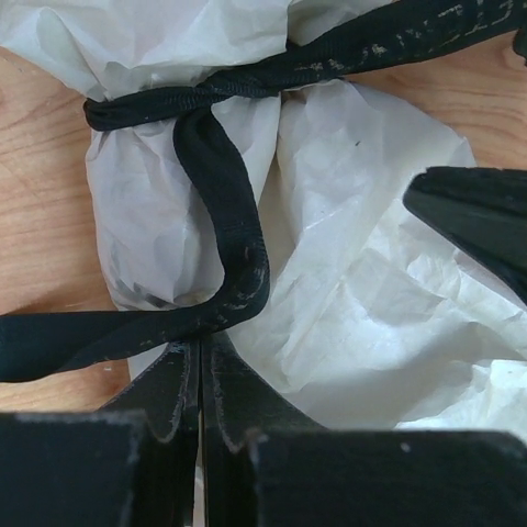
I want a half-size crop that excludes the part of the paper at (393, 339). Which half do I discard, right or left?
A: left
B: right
B
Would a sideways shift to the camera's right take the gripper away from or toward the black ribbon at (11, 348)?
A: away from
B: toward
A
